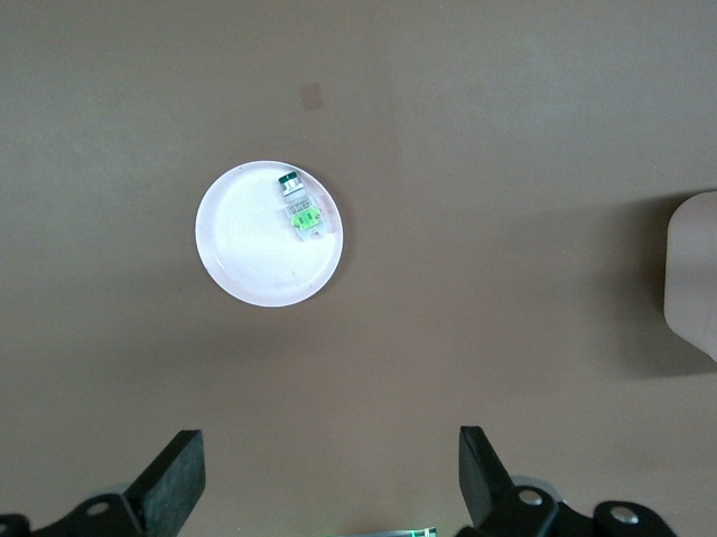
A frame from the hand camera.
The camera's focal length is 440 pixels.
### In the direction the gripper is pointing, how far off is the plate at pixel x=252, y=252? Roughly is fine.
0.40 metres

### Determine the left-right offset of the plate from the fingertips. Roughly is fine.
Left: 0.13 metres

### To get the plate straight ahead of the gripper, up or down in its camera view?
Up

